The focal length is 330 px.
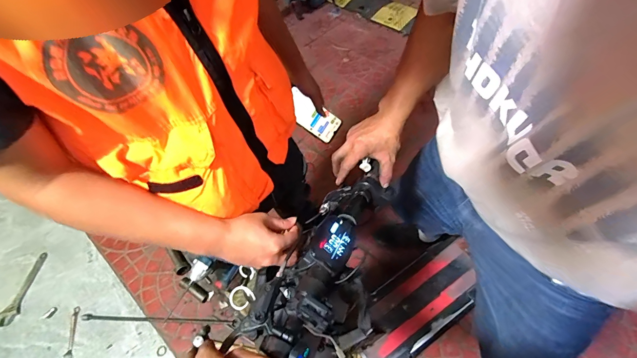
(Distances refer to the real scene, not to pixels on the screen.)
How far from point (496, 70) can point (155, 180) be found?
408 millimetres

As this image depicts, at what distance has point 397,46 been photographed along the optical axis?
207.6 cm

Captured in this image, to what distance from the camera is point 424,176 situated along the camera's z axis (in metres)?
0.729

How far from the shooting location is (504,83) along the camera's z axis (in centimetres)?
29.0

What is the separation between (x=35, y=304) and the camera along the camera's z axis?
4.194 ft

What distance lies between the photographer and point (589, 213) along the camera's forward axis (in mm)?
249

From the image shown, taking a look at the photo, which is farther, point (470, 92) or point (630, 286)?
point (470, 92)

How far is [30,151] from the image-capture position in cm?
34.2

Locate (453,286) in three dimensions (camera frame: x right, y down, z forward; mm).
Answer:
(423, 336, 1016)

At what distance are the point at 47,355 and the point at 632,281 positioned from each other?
1630 millimetres

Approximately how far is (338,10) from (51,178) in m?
2.388

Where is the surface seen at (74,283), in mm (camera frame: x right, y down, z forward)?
(-983, 420, 1309)

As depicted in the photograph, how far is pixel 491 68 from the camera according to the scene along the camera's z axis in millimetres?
299

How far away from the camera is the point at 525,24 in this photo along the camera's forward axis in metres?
0.244

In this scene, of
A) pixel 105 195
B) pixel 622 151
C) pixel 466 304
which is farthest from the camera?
pixel 466 304

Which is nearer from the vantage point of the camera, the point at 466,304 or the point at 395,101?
the point at 395,101

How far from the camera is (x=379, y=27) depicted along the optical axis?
2244mm

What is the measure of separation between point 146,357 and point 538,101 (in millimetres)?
1364

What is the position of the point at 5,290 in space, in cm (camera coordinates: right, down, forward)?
(-127.1, 45.3, 132.0)

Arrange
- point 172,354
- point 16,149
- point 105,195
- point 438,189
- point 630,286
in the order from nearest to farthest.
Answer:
point 630,286
point 16,149
point 105,195
point 438,189
point 172,354

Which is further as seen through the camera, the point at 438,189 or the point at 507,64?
the point at 438,189

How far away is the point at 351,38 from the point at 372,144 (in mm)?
1811

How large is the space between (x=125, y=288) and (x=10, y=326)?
0.453 m
